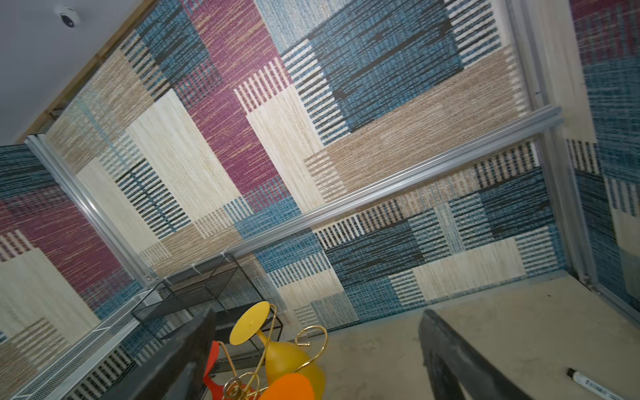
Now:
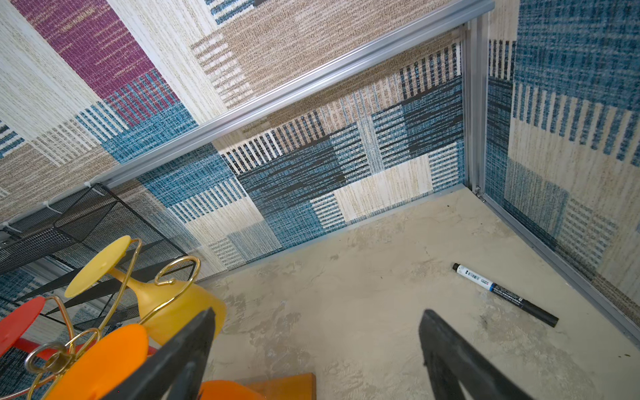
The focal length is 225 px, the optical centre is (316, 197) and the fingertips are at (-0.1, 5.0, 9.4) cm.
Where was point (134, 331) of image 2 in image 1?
[298, 378]
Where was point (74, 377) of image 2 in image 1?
out of view
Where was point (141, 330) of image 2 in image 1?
[305, 378]
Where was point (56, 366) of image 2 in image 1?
[236, 396]
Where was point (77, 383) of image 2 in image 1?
out of view
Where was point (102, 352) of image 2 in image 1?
[279, 390]
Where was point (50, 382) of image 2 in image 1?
out of view
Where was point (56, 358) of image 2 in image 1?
[236, 390]
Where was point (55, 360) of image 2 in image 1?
[236, 391]
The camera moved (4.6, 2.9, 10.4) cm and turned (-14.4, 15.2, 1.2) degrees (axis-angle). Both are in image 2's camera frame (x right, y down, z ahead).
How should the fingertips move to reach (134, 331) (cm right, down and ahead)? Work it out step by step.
In image 1: (298, 378)
Lens distortion: small
Corrected for the turn = (298, 378) rotated by (14.4, -15.2, -1.2) degrees = (245, 306)
Parallax in x = 245 - 134 = 111 px
Pixels from centre = 245 - 316 = -71 px
Depth = (focal length * move right - pixels from centre * move ahead) / parallax = (225 * 4.6 - (-71) * 10.4) / 111 = (1035 - (-738.4)) / 111 = 1773.4 / 111 = 16.0 cm
Right of the camera ~ -13.0 cm
Down from the camera ~ 8.9 cm
Offset = (right, down, depth) - fingertips = (-13.0, 8.9, 16.0) - (-0.1, 5.0, 9.4) = (-12.9, 3.9, 6.6) cm
Between the fingers? no
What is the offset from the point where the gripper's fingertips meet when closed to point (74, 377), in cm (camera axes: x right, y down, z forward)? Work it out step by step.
In image 1: out of view, so can't triangulate
Depth by eye ~ 14.8 cm
Right of the camera ~ -16.0 cm
Down from the camera ~ 11.2 cm
Offset = (right, down, depth) - fingertips = (-16.0, 11.2, 14.8) - (-0.1, 5.0, 9.4) = (-15.9, 6.2, 5.4) cm
Between the fingers? no
